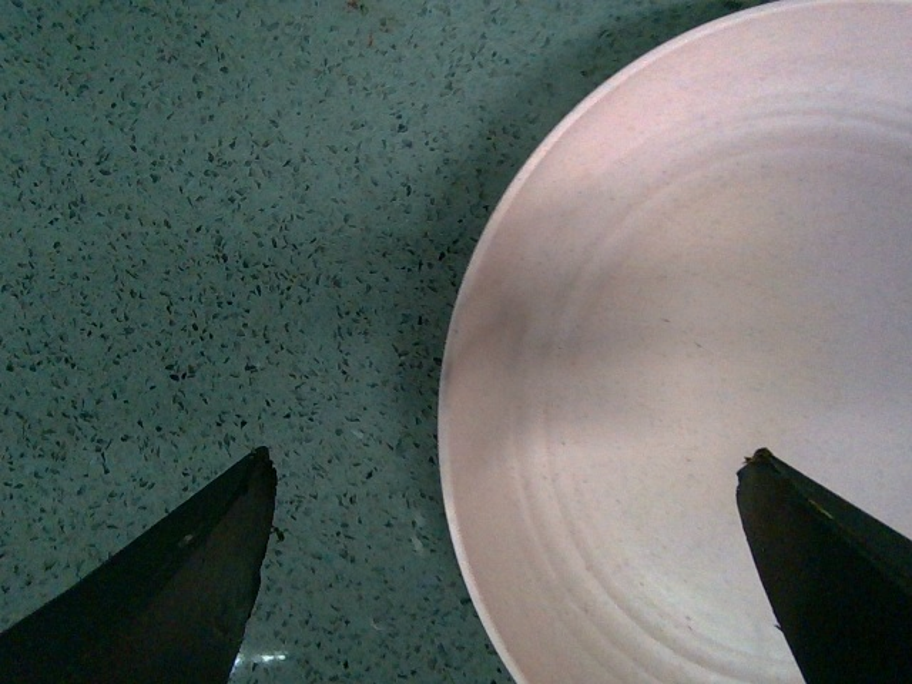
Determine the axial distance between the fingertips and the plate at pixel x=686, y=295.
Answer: 7.3cm.
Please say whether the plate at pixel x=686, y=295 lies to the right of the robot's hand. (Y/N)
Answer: Y.
